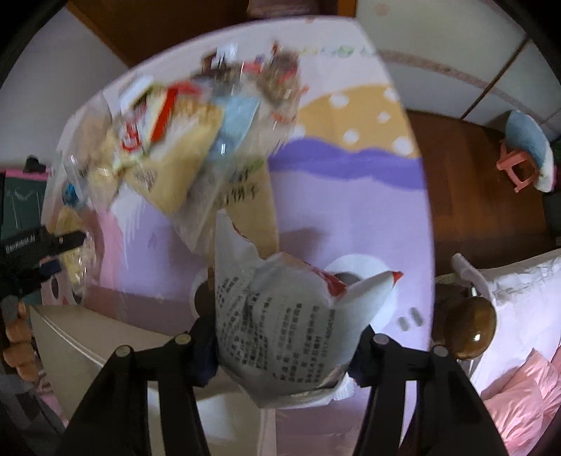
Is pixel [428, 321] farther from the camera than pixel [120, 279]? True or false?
False.
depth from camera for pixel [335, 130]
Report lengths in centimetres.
16.3 cm.
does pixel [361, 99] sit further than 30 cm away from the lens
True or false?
False.
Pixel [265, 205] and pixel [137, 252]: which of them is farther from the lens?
Pixel [137, 252].
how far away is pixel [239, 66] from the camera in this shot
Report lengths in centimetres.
16.4 cm.
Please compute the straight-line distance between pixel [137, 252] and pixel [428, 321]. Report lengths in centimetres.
27.8 cm.
